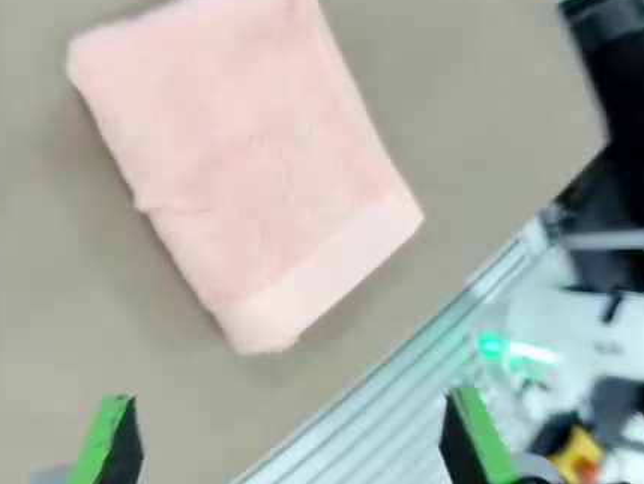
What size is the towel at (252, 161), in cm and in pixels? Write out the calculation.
Actual size ≈ 24.1 cm
Edges: (180, 1), (322, 314)
Apparent size = sqrt((322 - 180)^2 + (314 - 1)^2) = 344 px
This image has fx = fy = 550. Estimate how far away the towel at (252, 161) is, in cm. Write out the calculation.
Distance = focal length * actual size / apparent size = 550 * 24.1 / 344 = 38.5 cm
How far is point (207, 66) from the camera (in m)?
0.358
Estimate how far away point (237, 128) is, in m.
0.369
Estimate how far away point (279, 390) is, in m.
0.442
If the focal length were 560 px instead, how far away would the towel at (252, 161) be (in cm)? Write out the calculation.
Distance = focal length * actual size / apparent size = 560 * 24.1 / 344 = 39.2 cm
